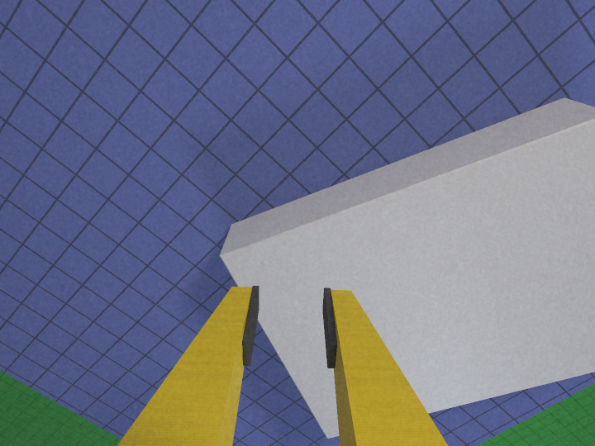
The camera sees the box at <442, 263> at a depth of 19.5 cm.
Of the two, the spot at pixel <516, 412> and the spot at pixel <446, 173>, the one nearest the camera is the spot at pixel <446, 173>.
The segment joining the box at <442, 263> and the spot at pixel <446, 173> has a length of 4.5 cm.
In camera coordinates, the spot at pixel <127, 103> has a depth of 20.0 cm.
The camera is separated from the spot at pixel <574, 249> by 19.0 cm.
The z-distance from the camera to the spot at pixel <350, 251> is 19.3 cm.
